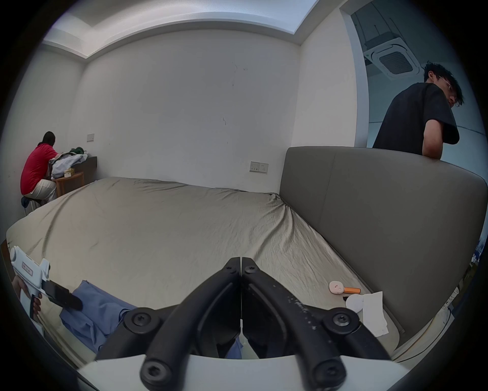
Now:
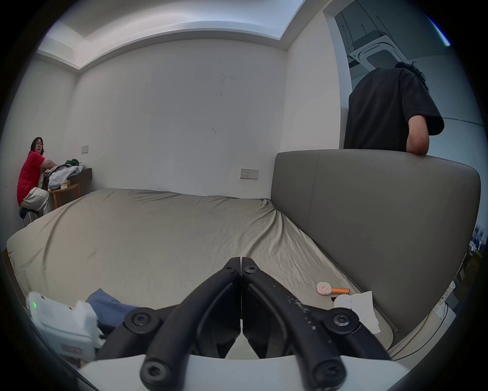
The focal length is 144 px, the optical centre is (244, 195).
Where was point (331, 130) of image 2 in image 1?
[347, 127]
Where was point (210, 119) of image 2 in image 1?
[221, 109]
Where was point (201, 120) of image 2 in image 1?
[212, 110]
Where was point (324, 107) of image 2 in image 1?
[339, 104]
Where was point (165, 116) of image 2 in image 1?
[175, 105]
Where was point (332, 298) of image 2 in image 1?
[344, 298]
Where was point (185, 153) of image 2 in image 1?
[194, 143]
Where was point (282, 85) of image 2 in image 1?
[295, 79]
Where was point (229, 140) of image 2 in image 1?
[240, 132]
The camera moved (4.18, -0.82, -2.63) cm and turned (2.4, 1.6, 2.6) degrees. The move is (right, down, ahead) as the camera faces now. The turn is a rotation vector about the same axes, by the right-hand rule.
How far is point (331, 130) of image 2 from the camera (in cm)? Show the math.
Match in image 1: (347, 127)
Lens distortion: too large to triangulate
Depth by eye ≈ 67.2 cm
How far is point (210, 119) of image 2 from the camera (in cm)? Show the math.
Match in image 1: (221, 109)
Lens distortion: too large to triangulate
Depth by eye ≈ 125.9 cm
